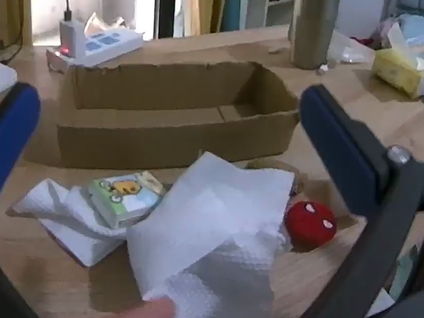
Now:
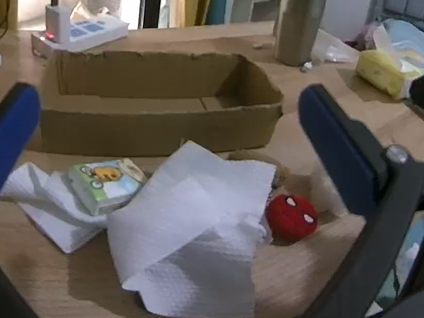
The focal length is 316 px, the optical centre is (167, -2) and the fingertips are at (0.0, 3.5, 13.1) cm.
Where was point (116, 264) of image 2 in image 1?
[137, 276]
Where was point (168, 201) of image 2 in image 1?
[186, 213]
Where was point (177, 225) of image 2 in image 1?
[195, 236]
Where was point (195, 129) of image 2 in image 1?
[213, 139]
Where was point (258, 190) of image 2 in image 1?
[276, 198]
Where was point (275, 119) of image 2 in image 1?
[293, 125]
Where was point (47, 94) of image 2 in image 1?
[64, 110]
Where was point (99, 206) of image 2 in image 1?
[119, 219]
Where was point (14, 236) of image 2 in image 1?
[34, 250]
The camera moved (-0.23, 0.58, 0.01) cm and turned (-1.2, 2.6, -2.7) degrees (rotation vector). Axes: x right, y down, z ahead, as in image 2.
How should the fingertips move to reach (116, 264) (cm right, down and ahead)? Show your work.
Same point in image 1: (137, 276)
Lens distortion: too large to triangulate
Estimated depth ≈ 14.4 cm
Right of the camera ≈ -3.2 cm
Down from the camera ≈ 16.8 cm
Offset = (right, down, depth) - fingertips = (-3.2, 16.8, 14.4) - (0.0, 3.5, 13.1) = (-3.2, 13.3, 1.3) cm
Between the fingers? no
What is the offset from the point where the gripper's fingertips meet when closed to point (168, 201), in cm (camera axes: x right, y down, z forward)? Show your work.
Same point in image 1: (186, 213)
Lens distortion: too large to triangulate
Estimated depth ≈ 18.4 cm
Right of the camera ≈ 0.1 cm
Down from the camera ≈ 13.9 cm
Offset = (right, down, depth) - fingertips = (0.1, 13.9, 18.4) - (0.0, 3.5, 13.1) = (0.1, 10.4, 5.3) cm
Between the fingers? no
